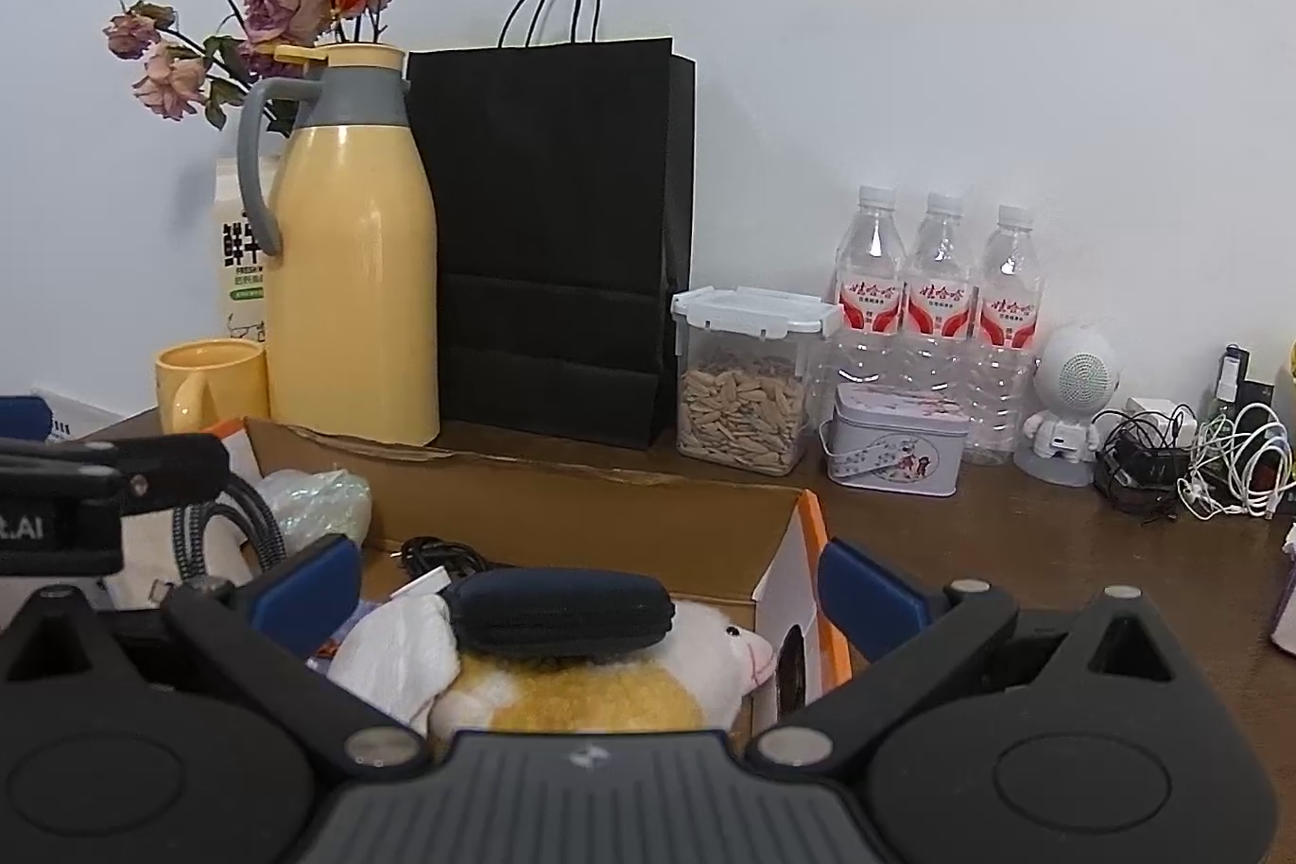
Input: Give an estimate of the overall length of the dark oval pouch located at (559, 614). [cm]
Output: 7.4 centimeters.
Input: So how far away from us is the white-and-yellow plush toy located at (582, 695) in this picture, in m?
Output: 0.208 meters.
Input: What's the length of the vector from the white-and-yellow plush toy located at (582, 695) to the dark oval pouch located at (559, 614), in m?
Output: 0.028 meters.
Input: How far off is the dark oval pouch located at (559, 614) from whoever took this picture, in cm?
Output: 21.5 centimeters.
